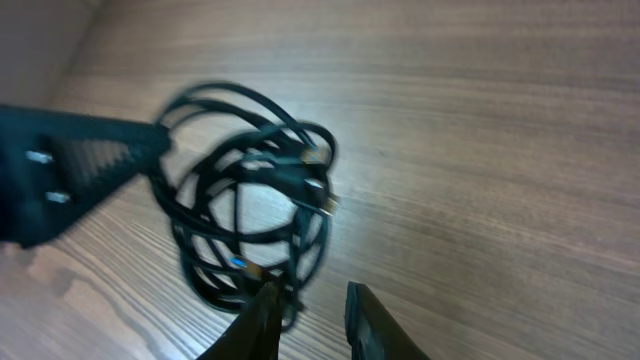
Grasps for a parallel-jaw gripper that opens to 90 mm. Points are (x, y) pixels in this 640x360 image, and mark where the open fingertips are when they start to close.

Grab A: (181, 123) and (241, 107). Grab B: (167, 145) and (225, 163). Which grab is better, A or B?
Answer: A

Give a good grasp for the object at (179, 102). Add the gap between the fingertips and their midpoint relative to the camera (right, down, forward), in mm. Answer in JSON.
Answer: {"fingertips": [[182, 128], [238, 105]], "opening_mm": 68, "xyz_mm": [-104, -60, 313]}

